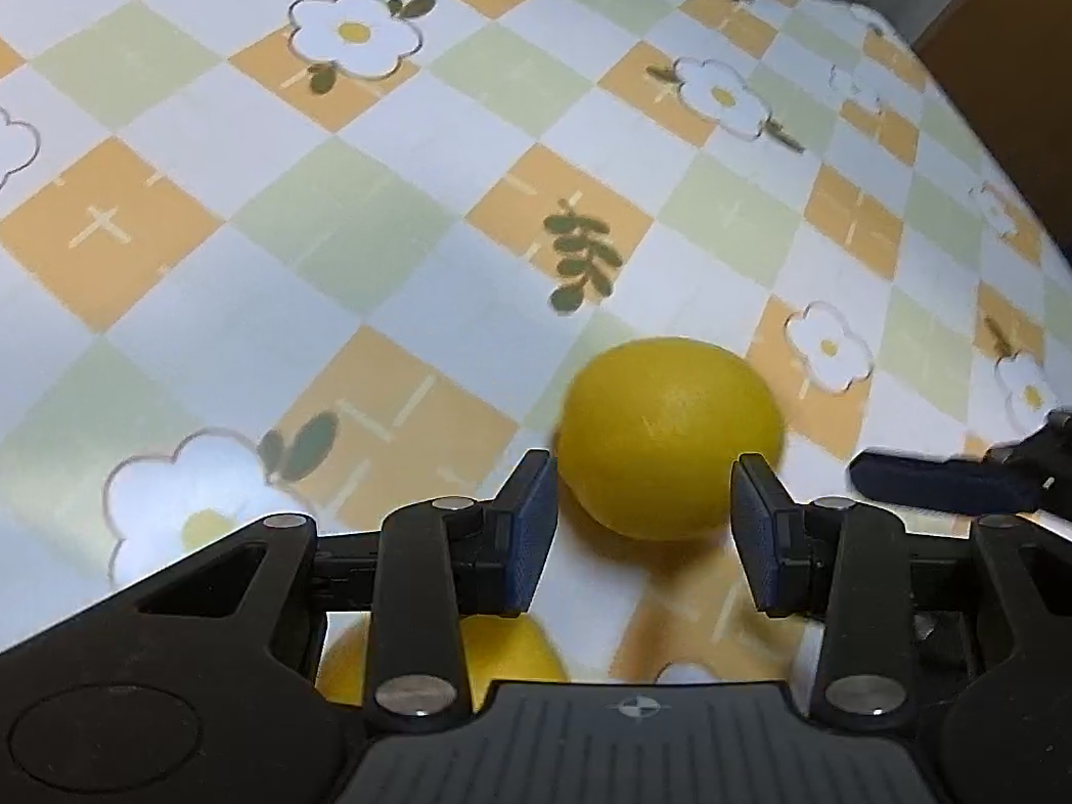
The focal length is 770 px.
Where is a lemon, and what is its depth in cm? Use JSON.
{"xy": [658, 417], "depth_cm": 18.0}
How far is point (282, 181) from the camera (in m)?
0.226
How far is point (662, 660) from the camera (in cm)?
19.6
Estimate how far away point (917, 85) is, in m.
0.510
